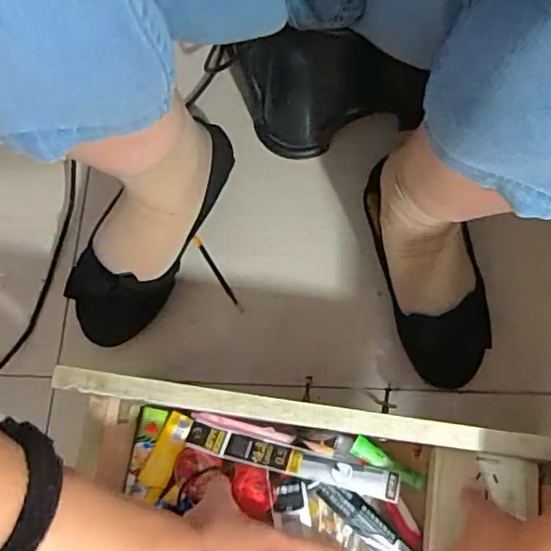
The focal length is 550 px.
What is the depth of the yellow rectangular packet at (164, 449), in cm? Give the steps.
Edges: (182, 414), (149, 486)
Physical size ≈ 6.8 cm
Size in the image = √((182 − 149)² + (486 − 414)²) = 79 px
Distance = focal length × physical size ÷ size in the image = 550 × 6.8 ÷ 79 = 47.3 cm
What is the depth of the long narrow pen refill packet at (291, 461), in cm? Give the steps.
Edges: (188, 433), (399, 489)
Physical size ≈ 18.1 cm
Size in the image = √((399 − 188)² + (489 − 433)²) = 218 px
Distance = focal length × physical size ÷ size in the image = 550 × 18.1 ÷ 218 = 45.7 cm
